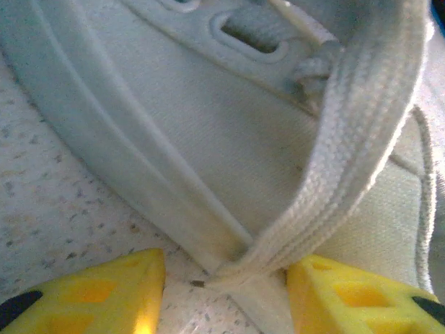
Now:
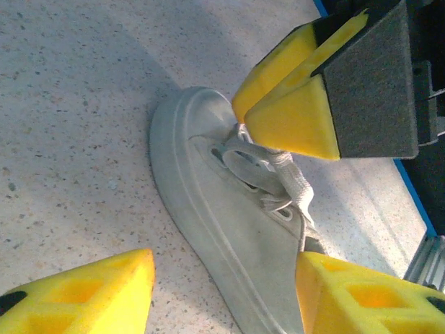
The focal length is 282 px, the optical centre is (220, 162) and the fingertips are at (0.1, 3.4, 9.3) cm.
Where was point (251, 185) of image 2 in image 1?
[262, 42]
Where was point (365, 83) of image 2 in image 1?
out of view
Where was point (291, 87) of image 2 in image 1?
out of view
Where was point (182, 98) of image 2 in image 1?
out of view
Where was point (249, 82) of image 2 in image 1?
out of view
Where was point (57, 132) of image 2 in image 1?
out of view
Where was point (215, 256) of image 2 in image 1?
[202, 238]
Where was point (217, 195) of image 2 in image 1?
[174, 94]
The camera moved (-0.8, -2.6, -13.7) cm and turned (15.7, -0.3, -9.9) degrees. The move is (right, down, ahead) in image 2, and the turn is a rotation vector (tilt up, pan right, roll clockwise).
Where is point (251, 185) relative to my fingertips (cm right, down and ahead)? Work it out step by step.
Match in image 1: (262, 42)
Lens distortion: small
Without the rotation = (262, 42) rotated by (-15.7, 0.3, 9.9) degrees = (273, 133)
Disparity in y = 133 - 185 = -52 px
Pixels from centre = 133 - 162 = -29 px
Depth = (focal length * move down - pixels from centre * move ahead) / disparity = (282 * (-2.6) - (-29) * (-13.7)) / (-52) = (-733.2 - 397.3) / (-52) = -1130.5 / (-52) = 21.7 cm
Right of the camera = (x - centre x) * depth / focal length = (251 - 220) * 21.7 / 282 = 2.4 cm
Down from the camera = (y - centre y) * depth / focal length = (185 - 162) * 21.7 / 282 = 1.8 cm
Offset = (right, down, depth) - fingertips = (2.4, 1.8, 21.7) - (0.1, 3.4, 9.3) = (2.3, -1.6, 12.4) cm
Is that point where the fingertips would close? no
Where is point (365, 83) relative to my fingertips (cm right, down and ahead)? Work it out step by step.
Match in image 1: out of view, so can't triangulate
Depth by eye: about 9.9 cm
Right of the camera = (x - centre x) * depth / focal length = (365 - 220) * 9.9 / 282 = 5.1 cm
Down from the camera = (y - centre y) * depth / focal length = (83 - 162) * 9.9 / 282 = -2.8 cm
Offset = (right, down, depth) - fingertips = (5.1, -2.8, 9.9) - (0.1, 3.4, 9.3) = (5.0, -6.2, 0.6) cm
Is that point where the fingertips would close? no
